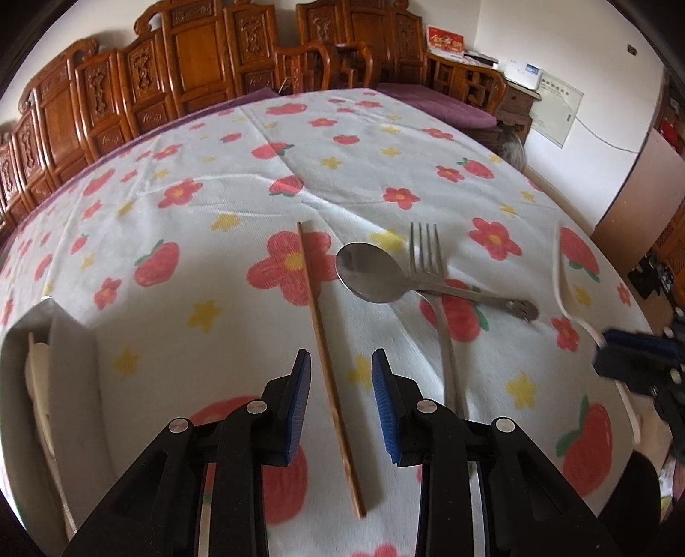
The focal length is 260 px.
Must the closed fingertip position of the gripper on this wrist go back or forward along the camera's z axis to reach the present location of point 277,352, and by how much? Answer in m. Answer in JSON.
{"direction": "forward", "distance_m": 0.020}

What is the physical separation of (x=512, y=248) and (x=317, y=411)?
0.218m

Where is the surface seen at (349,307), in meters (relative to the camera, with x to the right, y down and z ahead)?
(0.005, 0.010, 0.169)

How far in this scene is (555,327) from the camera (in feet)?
0.536

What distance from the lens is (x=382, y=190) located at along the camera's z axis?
0.245m

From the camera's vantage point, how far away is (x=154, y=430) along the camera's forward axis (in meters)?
0.114

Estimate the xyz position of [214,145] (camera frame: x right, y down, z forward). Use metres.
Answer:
(-0.188, -0.214, 0.311)

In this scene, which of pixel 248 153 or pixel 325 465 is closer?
pixel 325 465

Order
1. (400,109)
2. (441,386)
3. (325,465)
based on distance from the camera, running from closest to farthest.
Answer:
(325,465)
(441,386)
(400,109)

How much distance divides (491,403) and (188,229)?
276 millimetres

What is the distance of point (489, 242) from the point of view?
21.2 centimetres

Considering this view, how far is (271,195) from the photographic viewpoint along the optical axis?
23.4 centimetres

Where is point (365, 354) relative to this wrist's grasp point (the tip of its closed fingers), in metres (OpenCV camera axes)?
(0.014, 0.002, 0.022)

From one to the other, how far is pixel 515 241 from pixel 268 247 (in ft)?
0.753

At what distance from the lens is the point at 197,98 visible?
75.3cm

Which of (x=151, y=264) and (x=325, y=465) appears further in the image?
(x=151, y=264)

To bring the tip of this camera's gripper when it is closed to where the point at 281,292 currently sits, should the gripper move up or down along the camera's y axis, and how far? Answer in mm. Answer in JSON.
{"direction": "up", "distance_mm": 34}

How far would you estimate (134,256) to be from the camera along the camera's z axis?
0.190 metres

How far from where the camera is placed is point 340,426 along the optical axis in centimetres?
12.8

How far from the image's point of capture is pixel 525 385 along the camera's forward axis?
139mm

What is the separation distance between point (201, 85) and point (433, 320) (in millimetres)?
1216

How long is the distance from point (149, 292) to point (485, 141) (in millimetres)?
1212

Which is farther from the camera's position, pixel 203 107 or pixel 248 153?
pixel 203 107

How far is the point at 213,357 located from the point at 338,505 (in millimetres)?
112

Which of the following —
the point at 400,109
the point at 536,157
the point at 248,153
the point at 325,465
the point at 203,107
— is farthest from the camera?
the point at 536,157

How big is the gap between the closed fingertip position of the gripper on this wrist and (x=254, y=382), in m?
0.054

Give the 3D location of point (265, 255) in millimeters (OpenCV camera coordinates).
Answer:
(-58, -27, 192)
